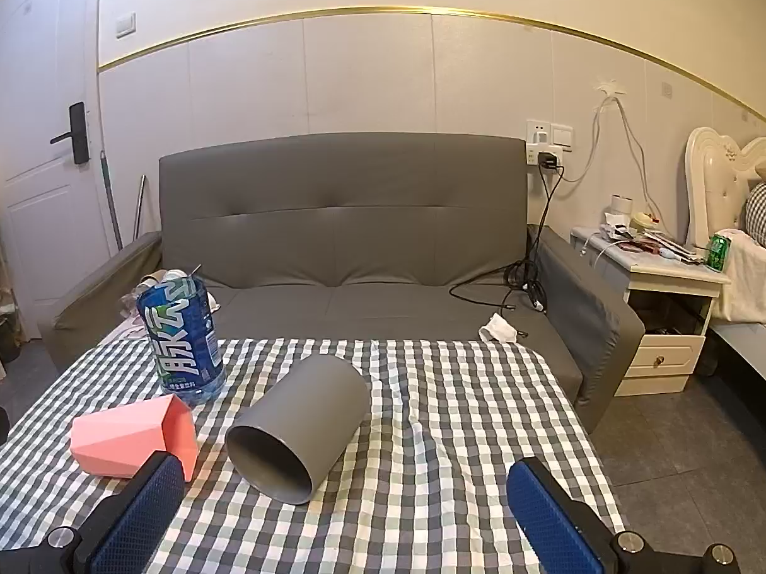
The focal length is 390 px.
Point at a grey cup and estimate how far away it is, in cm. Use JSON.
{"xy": [299, 428], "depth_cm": 23.5}
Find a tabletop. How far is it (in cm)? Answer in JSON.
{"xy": [411, 551], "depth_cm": 21.8}
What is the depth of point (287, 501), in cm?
25.5
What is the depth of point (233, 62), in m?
0.97
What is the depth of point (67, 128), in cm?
106.8
